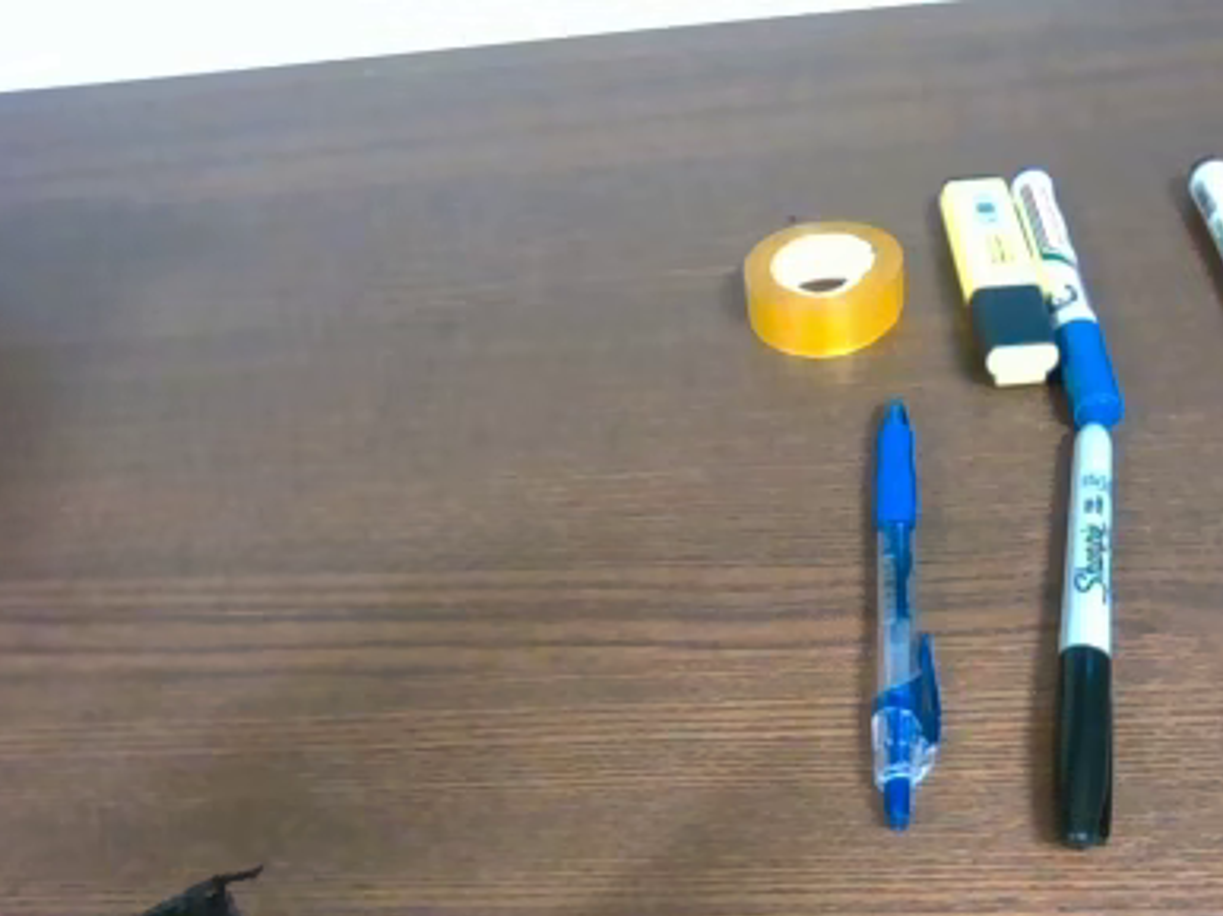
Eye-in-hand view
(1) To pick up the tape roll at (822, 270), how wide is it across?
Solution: 5.3 cm
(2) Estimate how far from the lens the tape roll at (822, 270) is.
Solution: 35.4 cm
